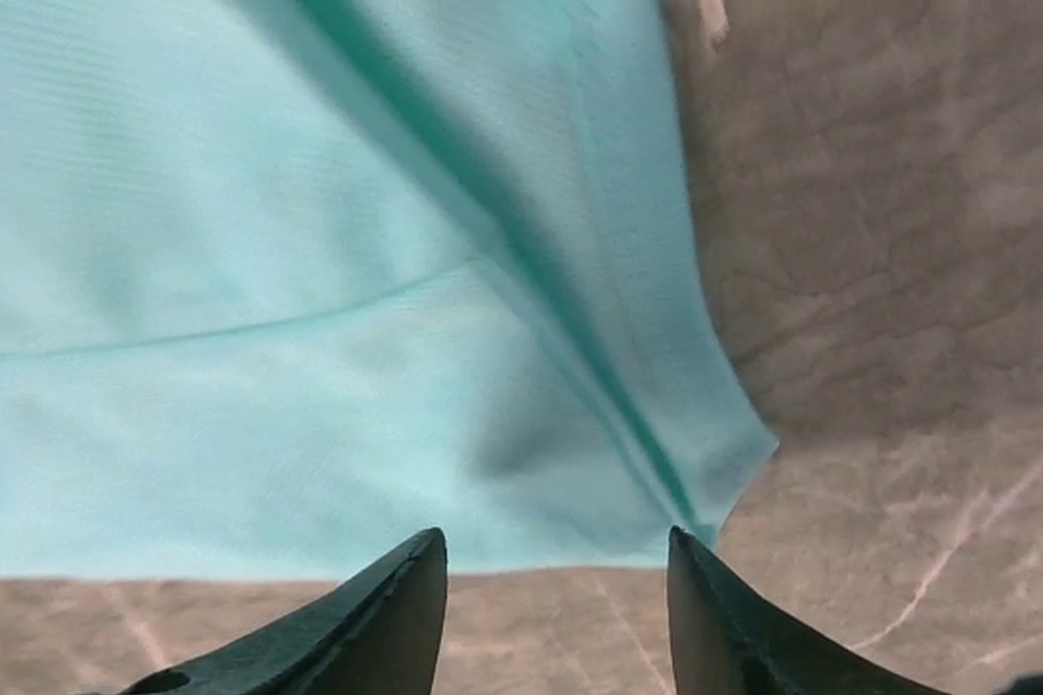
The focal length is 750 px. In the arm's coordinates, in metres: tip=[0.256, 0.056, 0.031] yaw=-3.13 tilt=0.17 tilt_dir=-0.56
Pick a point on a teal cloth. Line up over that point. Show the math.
Teal cloth: pixel (325, 277)
Where the gripper would land: (568, 483)
Error right in the image ≈ -0.042 m
Error up in the image ≈ 0.047 m
Image right, in the arm's axes = (cos(yaw), sin(yaw)) = (cos(-3.13), sin(-3.13)) = (-1.000, -0.012)
Image up, in the arm's axes = (-sin(yaw), cos(yaw)) = (0.012, -1.000)
Move = error right × image right + error up × image up = -0.042 × (-1.000, -0.012) + 0.047 × (0.012, -1.000) = (0.043, -0.046) m
Target = tip + move = (0.256, 0.056) + (0.043, -0.046) = (0.299, 0.010) m
Distance to move = √(0.043² + (-0.046)²) = 0.063 m
Lined up to begin with (within 0.02 m)? 0.063 ≥ 0.02, so no
